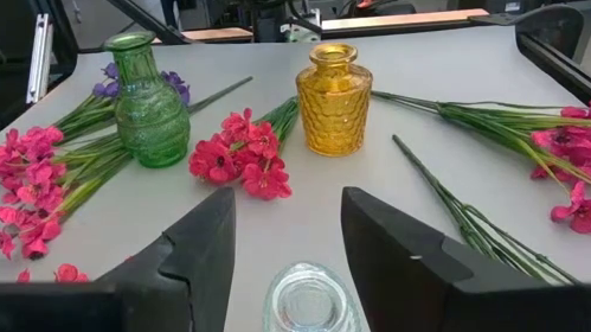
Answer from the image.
1. To stop the yellow vase located at (335, 82) from being pushed sideways into the green vase located at (151, 110), which side of the yellow vase located at (335, 82) should a stopper go on, right or left, as the camera sees it?
Left.
2. Tap the green vase located at (151, 110) on its right side, camera view. Does the green vase located at (151, 110) end up closer or farther, relative to the yellow vase located at (335, 82)?
Farther.
